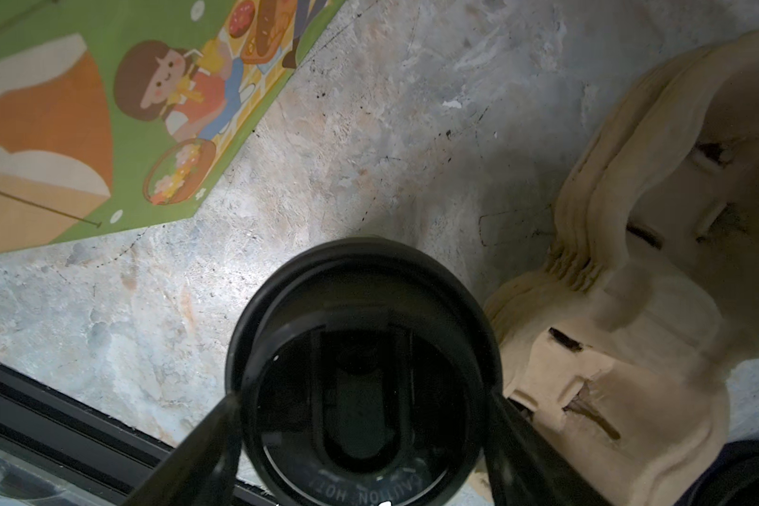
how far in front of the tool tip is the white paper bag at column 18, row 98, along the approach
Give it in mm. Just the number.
22
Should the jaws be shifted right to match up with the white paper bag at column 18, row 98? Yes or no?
No
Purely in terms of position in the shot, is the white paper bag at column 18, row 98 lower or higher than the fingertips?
Higher
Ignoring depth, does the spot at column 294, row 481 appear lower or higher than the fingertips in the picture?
Lower
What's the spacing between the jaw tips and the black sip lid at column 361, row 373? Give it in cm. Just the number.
1.9
